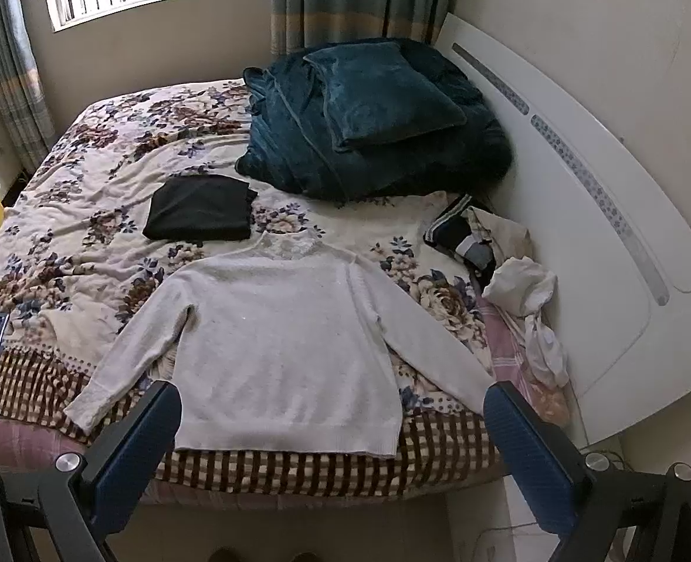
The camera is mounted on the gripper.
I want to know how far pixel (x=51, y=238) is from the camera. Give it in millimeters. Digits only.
859
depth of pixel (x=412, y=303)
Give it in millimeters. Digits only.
860
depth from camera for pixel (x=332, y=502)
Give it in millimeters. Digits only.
623
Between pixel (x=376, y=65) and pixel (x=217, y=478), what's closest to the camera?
pixel (x=217, y=478)
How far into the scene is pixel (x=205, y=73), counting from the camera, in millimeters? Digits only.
1687
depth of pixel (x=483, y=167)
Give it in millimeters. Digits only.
1065
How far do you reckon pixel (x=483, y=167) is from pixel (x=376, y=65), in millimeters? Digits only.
519
